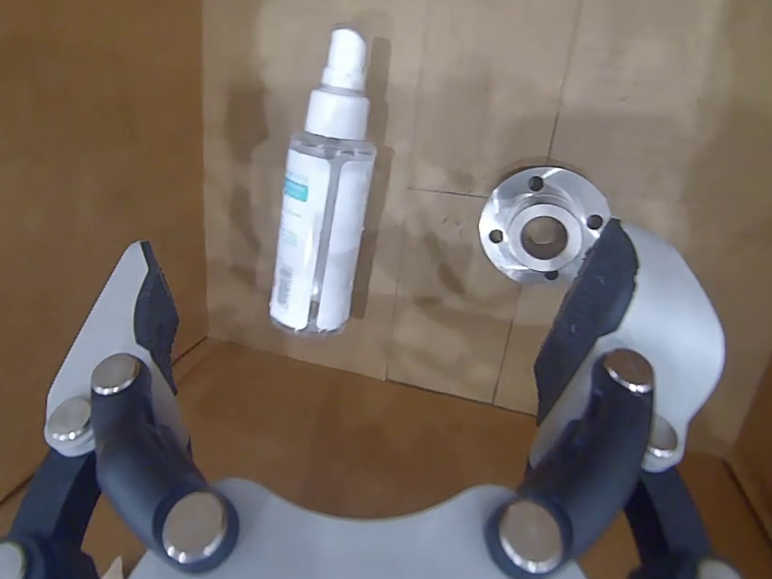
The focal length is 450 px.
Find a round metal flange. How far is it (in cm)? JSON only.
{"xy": [543, 218], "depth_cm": 19.5}
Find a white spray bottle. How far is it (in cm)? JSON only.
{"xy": [329, 161], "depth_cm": 17.8}
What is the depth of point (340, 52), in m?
0.177
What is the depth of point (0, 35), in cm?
13.5
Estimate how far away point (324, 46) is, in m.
0.206
